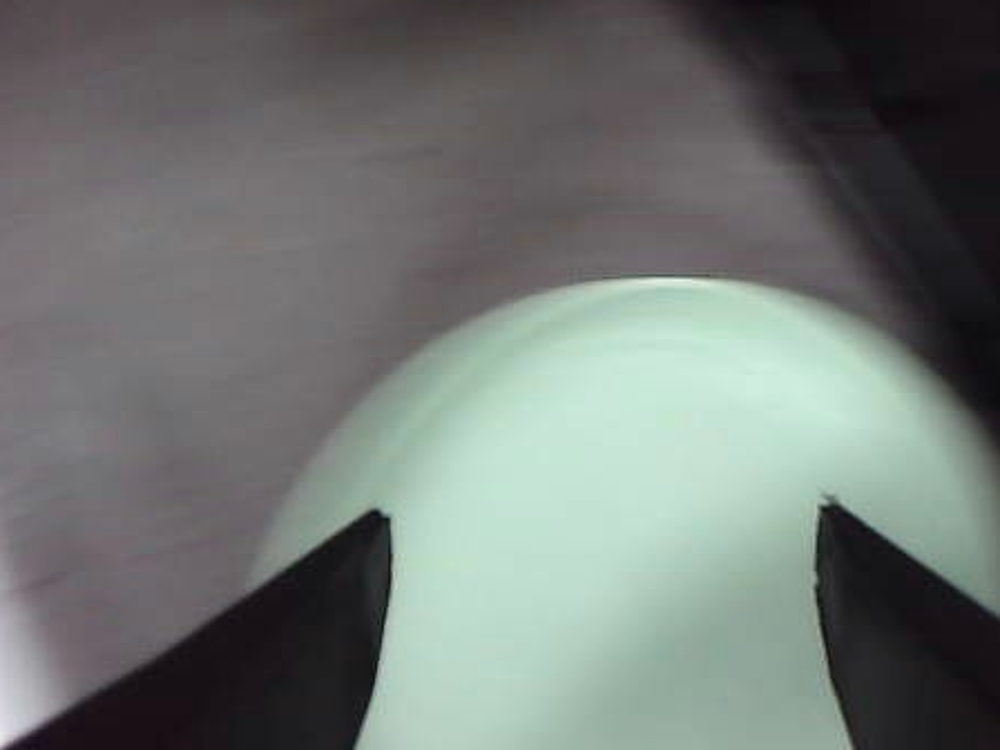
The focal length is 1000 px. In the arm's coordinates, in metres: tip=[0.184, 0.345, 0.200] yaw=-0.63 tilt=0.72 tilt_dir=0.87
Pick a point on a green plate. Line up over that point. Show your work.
Green plate: at (632, 481)
Going straight down, the gripper lands at: (560, 612)
Gap right in the picture ≈ 0.020 m
Gap up in the picture ≈ 0.037 m
Picture right, in the arm's axes = (cos(yaw), sin(yaw)) = (cos(-0.63), sin(-0.63)) = (0.808, -0.589)
Picture up, in the arm's axes = (-sin(yaw), cos(yaw)) = (0.589, 0.808)
Move = gap right * picture right + gap up * picture up = 0.020 * (0.808, -0.589) + 0.037 * (0.589, 0.808) = (0.038, 0.018) m
Goal = tip + move = (0.184, 0.345) + (0.038, 0.018) = (0.222, 0.363) m
Length of the move = sqrt(0.038^2 + 0.018^2) = 0.042 m
Lined up to begin with (within 0.02 m)? 0.042 >= 0.02, so no
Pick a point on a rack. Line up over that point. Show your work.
Rack: at (987, 168)
Going straight down, the gripper lands at: (560, 612)
Gap right in the picture ≈ 0.134 m
Gap up in the picture ≈ 0.139 m
Picture right, in the arm's axes = (cos(yaw), sin(yaw)) = (cos(-0.63), sin(-0.63)) = (0.808, -0.589)
Picture up, in the arm's axes = (-sin(yaw), cos(yaw)) = (0.589, 0.808)
Move = gap right * picture right + gap up * picture up = 0.134 * (0.808, -0.589) + 0.139 * (0.589, 0.808) = (0.190, 0.033) m
Goal = tip + move = (0.184, 0.345) + (0.190, 0.033) = (0.374, 0.378) m
Length of the move = sqrt(0.190^2 + 0.033^2) = 0.193 m
Lined up to begin with (within 0.02 m)? 0.193 >= 0.02, so no
